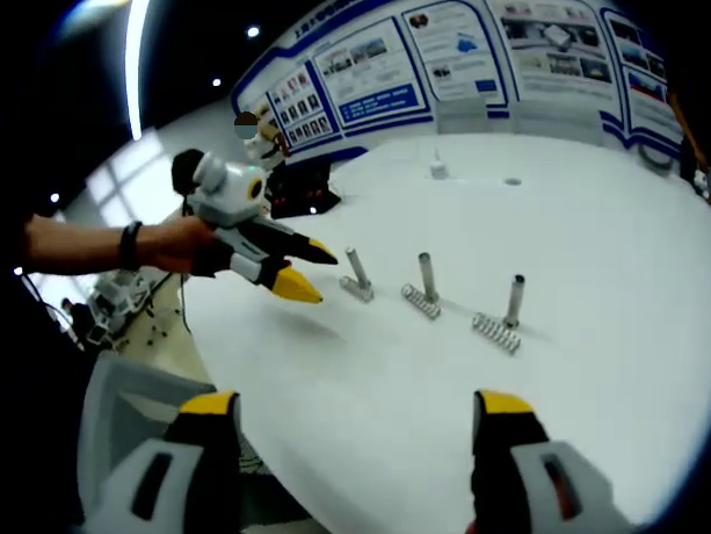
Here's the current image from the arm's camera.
Calculate the distance from the pins at (427,272) to the surface at (416,125).
a: 4330 millimeters
b: 2403 millimeters
c: 740 millimeters
d: 1334 millimeters
b
Please report the distance between the lens and the pins at (427,272).
a: 232 millimeters
b: 116 millimeters
c: 58 millimeters
a
what is distance between the surface at (450,157) and the surface at (487,123)
a: 1317 millimeters
b: 2578 millimeters
a
Now determine: the surface at (237,213) or the surface at (487,123), which is farther from the camera?
a: the surface at (237,213)
b: the surface at (487,123)
b
